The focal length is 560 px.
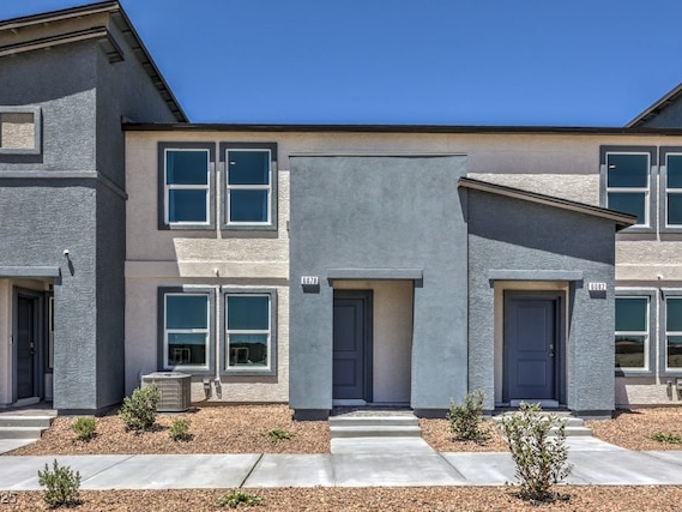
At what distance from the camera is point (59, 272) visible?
35.9ft

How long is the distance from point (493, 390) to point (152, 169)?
347 inches

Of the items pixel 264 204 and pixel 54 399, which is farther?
pixel 264 204

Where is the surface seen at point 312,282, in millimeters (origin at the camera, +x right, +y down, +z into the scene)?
(-564, 515, 10836)

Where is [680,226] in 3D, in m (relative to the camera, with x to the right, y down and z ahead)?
(7.86, -0.69, 13.02)

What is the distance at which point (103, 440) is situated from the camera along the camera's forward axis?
31.2 feet

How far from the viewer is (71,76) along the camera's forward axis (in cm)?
1120

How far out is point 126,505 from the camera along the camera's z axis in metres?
6.50

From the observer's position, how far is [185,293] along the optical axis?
1249 centimetres

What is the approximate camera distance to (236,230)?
12.7 meters

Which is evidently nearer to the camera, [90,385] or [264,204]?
[90,385]

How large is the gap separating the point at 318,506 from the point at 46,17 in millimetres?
10687

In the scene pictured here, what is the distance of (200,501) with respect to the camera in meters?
6.60

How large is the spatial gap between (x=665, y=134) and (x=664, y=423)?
21.2 ft

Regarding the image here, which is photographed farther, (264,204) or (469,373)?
(264,204)

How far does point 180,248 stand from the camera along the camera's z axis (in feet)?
41.4

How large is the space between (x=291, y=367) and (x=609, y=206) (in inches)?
323

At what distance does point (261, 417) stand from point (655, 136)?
427 inches

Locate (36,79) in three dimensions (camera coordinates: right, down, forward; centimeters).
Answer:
(-617, -357, 1116)

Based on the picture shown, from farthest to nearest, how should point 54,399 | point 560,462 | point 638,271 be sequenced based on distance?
point 638,271
point 54,399
point 560,462

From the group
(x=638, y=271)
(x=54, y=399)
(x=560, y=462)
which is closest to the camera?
(x=560, y=462)

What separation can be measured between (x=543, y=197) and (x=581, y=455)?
15.7 ft

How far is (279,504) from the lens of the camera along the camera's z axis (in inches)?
256
